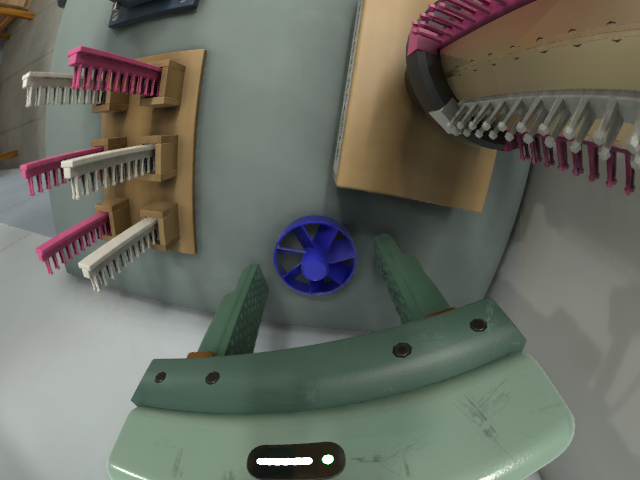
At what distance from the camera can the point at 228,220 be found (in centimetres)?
15.8

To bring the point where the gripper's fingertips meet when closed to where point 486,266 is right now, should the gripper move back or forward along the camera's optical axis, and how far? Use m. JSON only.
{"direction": "forward", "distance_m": 0.023}

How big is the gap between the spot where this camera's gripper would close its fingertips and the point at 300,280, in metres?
0.03

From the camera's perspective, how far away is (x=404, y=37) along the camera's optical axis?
0.09 metres

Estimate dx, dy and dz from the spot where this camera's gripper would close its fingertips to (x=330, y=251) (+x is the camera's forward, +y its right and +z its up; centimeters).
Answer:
(0.9, 0.8, 0.7)

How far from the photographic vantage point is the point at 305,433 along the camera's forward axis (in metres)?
0.04

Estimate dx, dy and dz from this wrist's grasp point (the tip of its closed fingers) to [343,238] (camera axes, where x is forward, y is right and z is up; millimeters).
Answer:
(12, 16, 15)

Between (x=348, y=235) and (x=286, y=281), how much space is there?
0.166 ft

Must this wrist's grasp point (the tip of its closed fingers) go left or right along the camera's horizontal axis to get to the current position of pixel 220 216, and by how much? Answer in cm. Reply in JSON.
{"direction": "left", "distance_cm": 6.4}

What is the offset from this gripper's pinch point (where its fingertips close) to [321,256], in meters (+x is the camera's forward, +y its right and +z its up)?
(-0.005, 0.002, 0.005)

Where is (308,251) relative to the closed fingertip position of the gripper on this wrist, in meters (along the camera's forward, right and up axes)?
(0.001, -0.006, 0.008)

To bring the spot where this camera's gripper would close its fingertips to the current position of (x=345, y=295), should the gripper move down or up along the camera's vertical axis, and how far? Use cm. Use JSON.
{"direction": "down", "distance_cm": 2.6}

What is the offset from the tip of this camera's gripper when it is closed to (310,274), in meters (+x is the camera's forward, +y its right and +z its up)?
(-0.005, -0.004, -0.005)

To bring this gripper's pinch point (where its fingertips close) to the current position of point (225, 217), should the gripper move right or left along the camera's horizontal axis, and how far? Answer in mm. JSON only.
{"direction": "left", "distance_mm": 60}

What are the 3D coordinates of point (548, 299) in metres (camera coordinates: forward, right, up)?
(0.119, 0.153, -0.040)

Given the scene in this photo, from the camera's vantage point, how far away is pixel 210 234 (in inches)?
6.37

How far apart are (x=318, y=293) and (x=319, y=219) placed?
5.0 centimetres

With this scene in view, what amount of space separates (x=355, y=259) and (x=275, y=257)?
50 millimetres

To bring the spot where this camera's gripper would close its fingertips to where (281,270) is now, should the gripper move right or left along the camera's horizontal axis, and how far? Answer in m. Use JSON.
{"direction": "left", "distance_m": 0.024}

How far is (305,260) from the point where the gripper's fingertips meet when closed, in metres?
0.01
